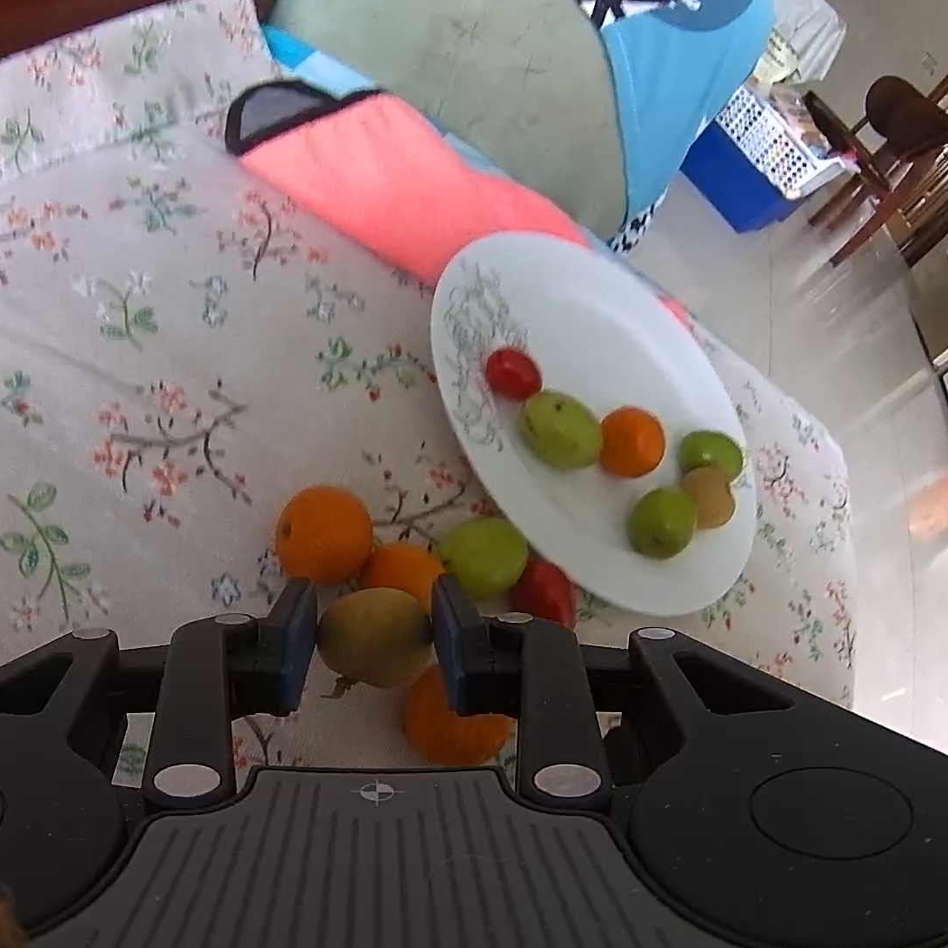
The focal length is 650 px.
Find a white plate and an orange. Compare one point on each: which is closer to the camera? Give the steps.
White plate: pixel (603, 342), depth ≈ 32.5 cm
Orange: pixel (323, 526), depth ≈ 18.7 cm
Comparison: 18.7 < 32.5
Closer to the camera: orange
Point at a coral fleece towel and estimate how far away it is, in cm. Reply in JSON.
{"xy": [361, 161], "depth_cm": 29.5}
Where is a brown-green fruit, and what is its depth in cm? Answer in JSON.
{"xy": [370, 637], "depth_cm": 13.8}
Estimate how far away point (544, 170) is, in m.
0.423
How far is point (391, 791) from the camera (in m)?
0.060
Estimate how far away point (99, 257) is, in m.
0.233
